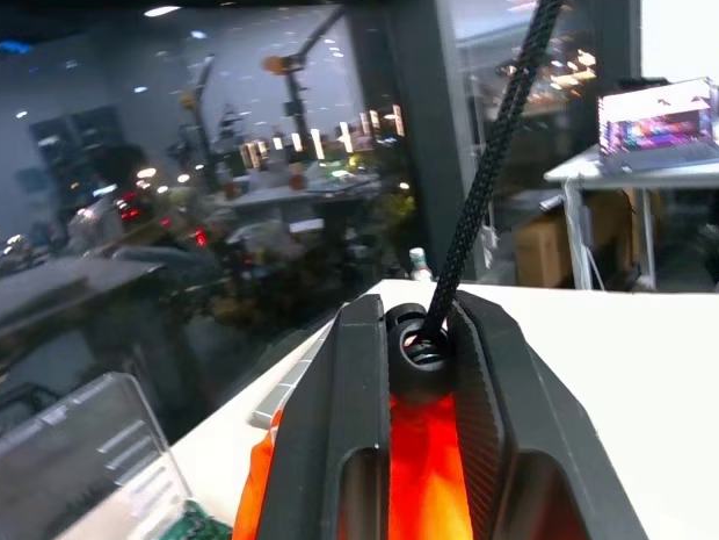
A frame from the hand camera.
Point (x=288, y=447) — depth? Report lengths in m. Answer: Approx. 0.063 metres
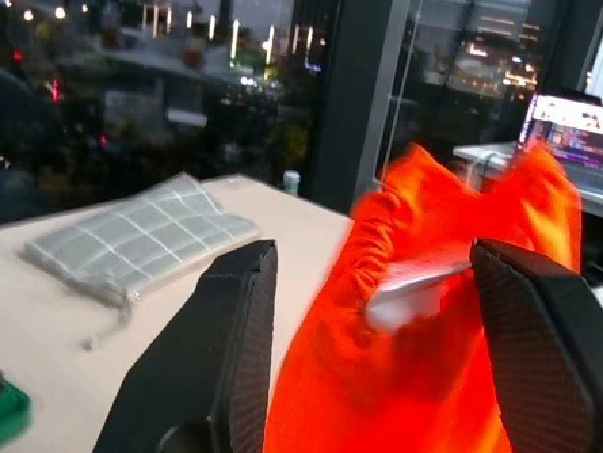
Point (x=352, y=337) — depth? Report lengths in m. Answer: Approx. 0.105 metres
